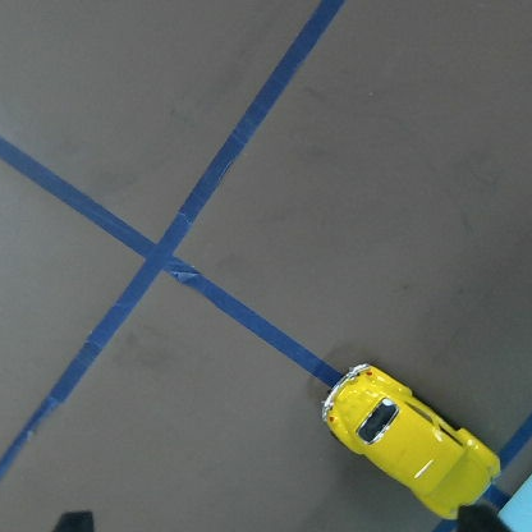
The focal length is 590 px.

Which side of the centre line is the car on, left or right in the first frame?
right
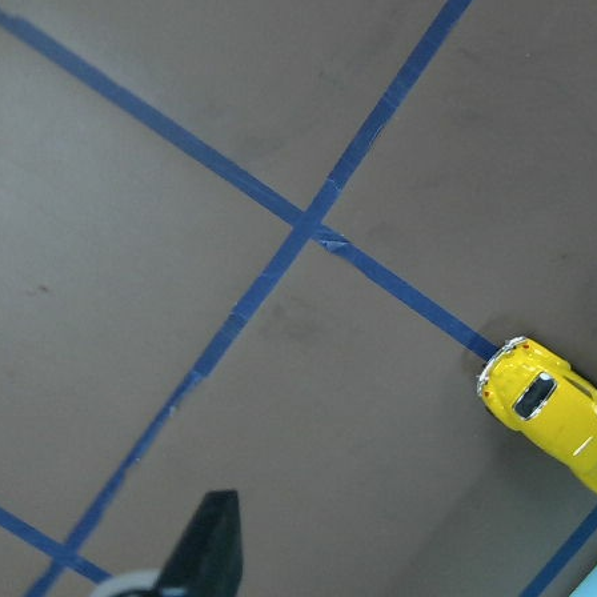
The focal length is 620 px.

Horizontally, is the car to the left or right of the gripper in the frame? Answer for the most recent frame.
right
